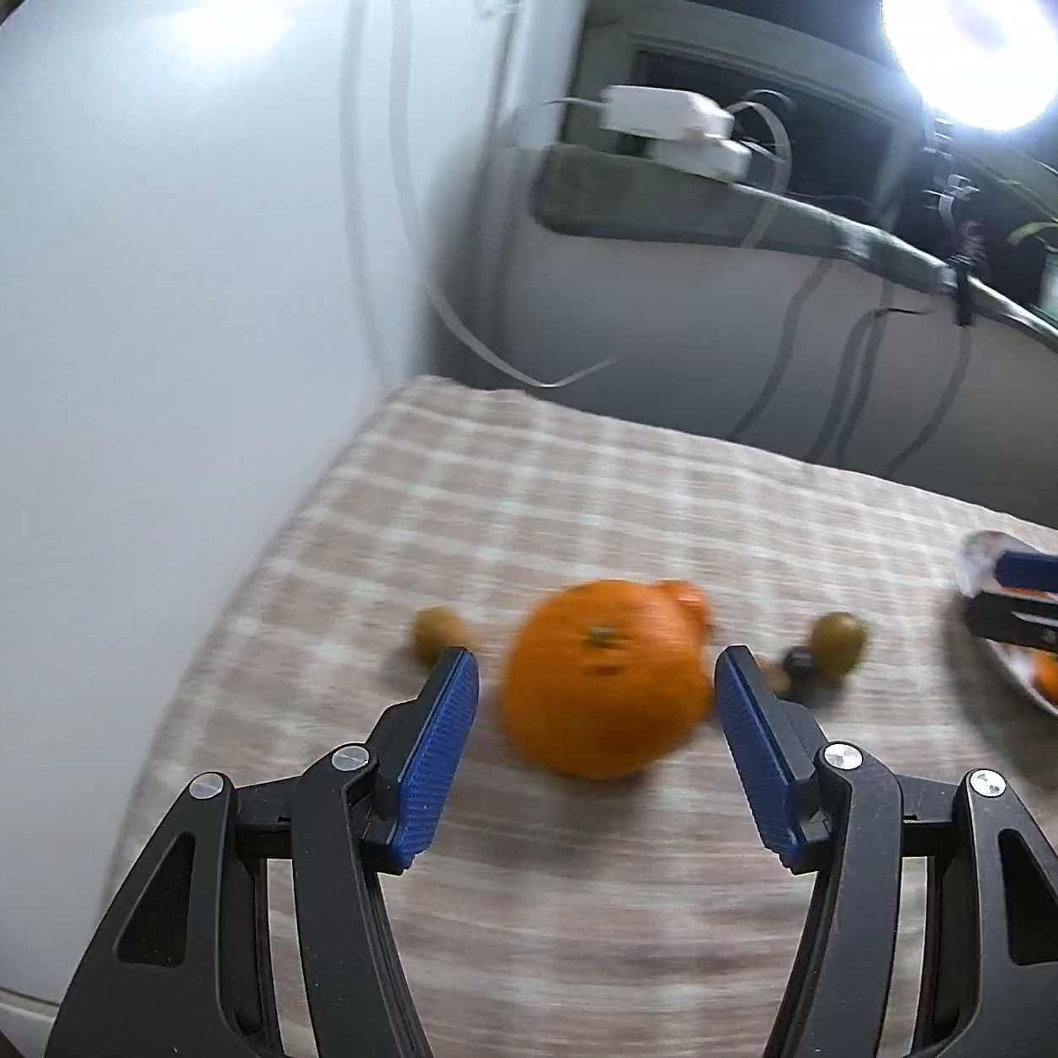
Would the large orange seen at (604, 679) be too wide for fingers opened to 5 centimetres? Answer: yes
Someone wants to drag the small yellow-brown fruit seen at (436, 630) to the large orange seen at (604, 679). Do they drag it right or left in the picture? Answer: right
